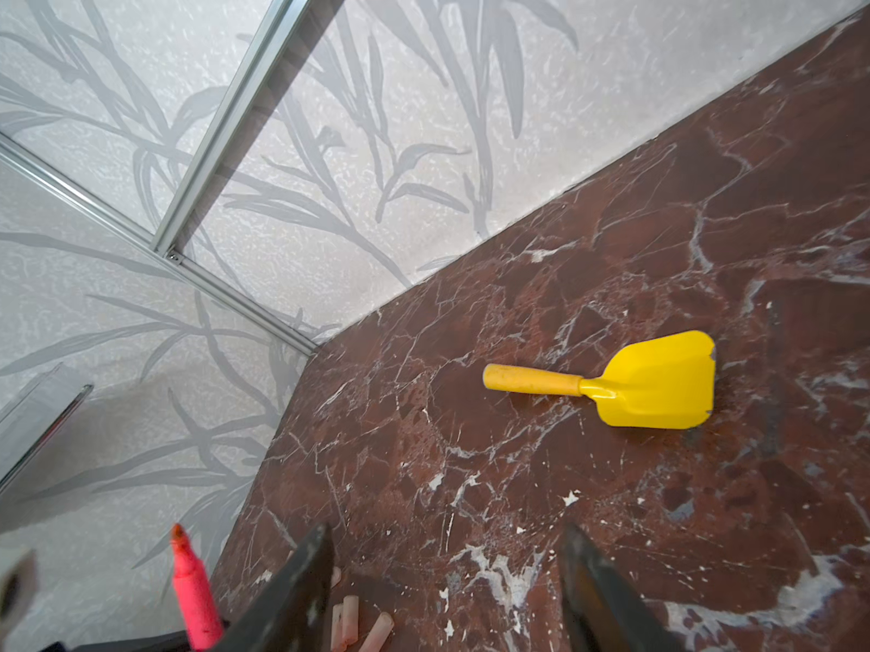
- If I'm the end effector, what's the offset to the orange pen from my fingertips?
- Left by 13.7 centimeters, down by 12.4 centimeters and forward by 6.2 centimeters.
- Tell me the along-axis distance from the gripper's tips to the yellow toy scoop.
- 16.5 centimeters.
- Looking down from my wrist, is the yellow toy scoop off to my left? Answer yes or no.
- No.
